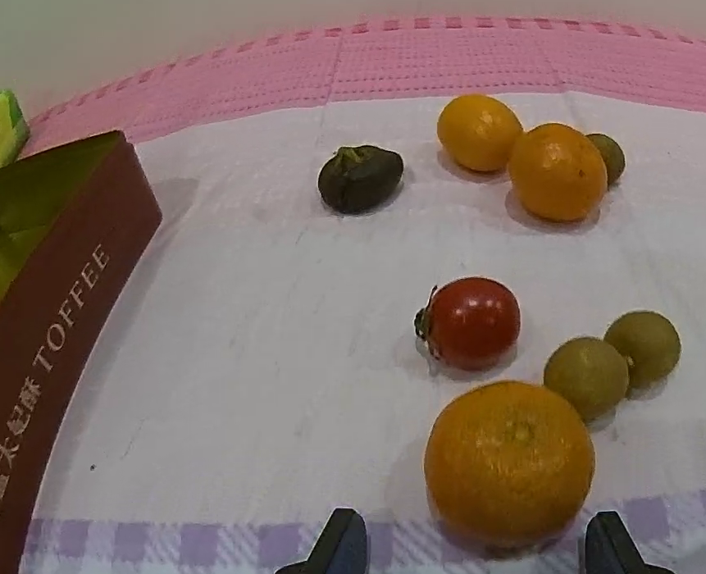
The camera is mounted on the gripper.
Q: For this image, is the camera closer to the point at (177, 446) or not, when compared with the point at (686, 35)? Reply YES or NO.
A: YES
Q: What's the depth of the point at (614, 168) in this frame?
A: 197 mm
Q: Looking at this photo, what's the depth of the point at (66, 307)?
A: 179 mm
